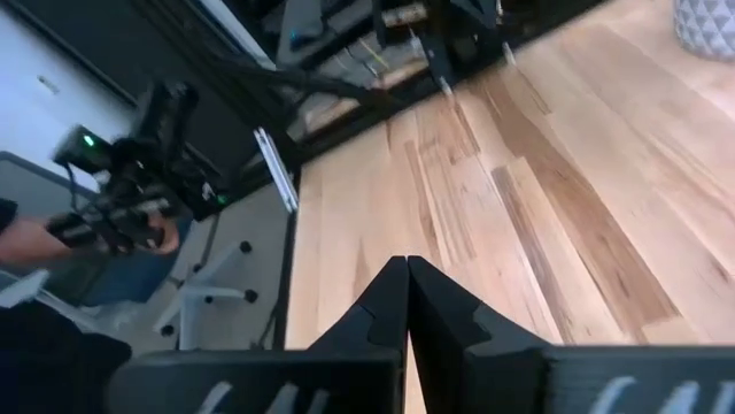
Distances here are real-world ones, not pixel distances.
How far is the point at x=648, y=219 away from the point at x=585, y=381?
=> about 14.9 inches
For this image, is the camera closer to the point at x=48, y=189 or not, when compared with the point at x=585, y=381?
=> no
Where along the depth axis is the point at x=397, y=206, counting from the camera?
=> about 20.2 inches
How much deeper does the point at x=264, y=75 sit in the image than the point at x=286, y=374?
=> about 21.8 inches
I need to know which is nearer the camera, the point at x=240, y=201 or the point at x=648, y=219.
=> the point at x=648, y=219
